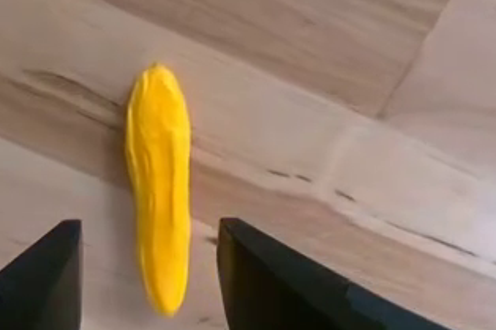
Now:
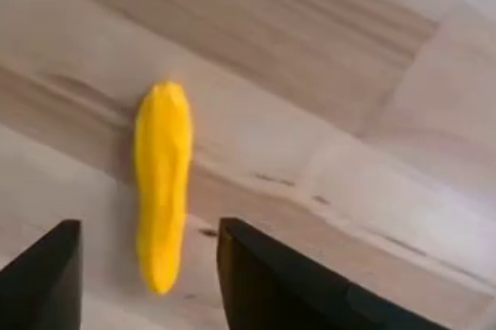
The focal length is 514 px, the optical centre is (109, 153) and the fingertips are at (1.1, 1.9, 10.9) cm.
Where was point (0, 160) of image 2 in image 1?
out of view
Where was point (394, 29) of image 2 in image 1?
out of view
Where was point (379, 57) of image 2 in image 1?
[394, 25]
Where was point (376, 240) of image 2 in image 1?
[414, 240]
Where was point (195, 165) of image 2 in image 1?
[197, 162]
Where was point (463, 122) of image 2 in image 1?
out of view
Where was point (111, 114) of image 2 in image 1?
[101, 111]
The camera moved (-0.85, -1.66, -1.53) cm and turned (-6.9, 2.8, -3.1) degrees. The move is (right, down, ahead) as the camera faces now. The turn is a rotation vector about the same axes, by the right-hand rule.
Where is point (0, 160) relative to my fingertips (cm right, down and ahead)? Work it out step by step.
In image 1: out of view, so can't triangulate
Depth ~ 15.9 cm
Right of the camera = (x - centre x) * depth / focal length = (0 - 109) * 15.9 / 514 = -3.4 cm
Down from the camera = (y - centre y) * depth / focal length = (160 - 153) * 15.9 / 514 = 0.2 cm
From the fingertips = (right, down, depth) - fingertips = (-3.4, 0.2, 15.9) - (1.1, 1.9, 10.9) = (-4.5, -1.7, 5.0) cm
Is that point where the fingertips would close? no
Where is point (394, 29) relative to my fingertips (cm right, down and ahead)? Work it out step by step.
In image 1: out of view, so can't triangulate
Depth ~ 13.7 cm
Right of the camera = (x - centre x) * depth / focal length = (394 - 109) * 13.7 / 514 = 7.6 cm
Down from the camera = (y - centre y) * depth / focal length = (29 - 153) * 13.7 / 514 = -3.3 cm
From the fingertips = (right, down, depth) - fingertips = (7.6, -3.3, 13.7) - (1.1, 1.9, 10.9) = (6.5, -5.2, 2.8) cm
Is that point where the fingertips would close? no
